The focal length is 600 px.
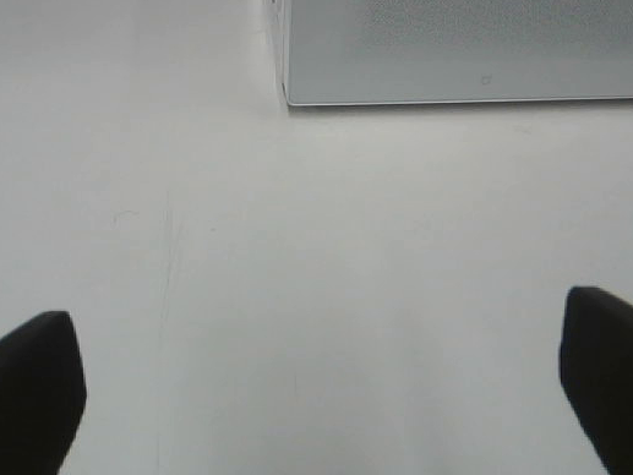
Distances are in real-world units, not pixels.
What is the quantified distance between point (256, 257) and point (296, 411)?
0.378 ft

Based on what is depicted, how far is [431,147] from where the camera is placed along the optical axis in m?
0.517

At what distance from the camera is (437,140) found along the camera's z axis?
1.717ft

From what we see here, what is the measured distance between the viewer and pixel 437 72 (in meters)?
0.506

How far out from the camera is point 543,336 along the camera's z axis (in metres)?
0.413

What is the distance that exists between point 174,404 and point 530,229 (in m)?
0.289

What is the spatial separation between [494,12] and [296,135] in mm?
187

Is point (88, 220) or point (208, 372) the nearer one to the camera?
point (208, 372)

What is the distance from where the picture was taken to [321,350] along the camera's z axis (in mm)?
397

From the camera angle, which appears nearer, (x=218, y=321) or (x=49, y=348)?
(x=49, y=348)

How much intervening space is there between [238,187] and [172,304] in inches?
4.41

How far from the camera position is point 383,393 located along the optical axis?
0.382m

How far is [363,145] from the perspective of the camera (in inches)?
20.26

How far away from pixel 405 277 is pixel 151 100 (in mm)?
276

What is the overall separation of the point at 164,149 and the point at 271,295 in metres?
0.165

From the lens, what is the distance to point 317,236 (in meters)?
0.452

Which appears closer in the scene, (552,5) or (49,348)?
(49,348)

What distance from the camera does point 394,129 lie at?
0.529m

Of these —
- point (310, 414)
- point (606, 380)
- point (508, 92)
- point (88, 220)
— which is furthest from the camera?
point (508, 92)

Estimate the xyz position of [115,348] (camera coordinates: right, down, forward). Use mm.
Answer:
(-126, 69, 389)

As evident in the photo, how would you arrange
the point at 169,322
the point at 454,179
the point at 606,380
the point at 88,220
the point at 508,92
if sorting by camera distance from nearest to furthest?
the point at 606,380 < the point at 169,322 < the point at 88,220 < the point at 454,179 < the point at 508,92

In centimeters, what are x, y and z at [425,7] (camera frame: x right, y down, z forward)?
(8.4, -17.6, 45.3)

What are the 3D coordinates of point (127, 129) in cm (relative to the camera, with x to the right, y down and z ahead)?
(-15.9, -9.2, 50.9)
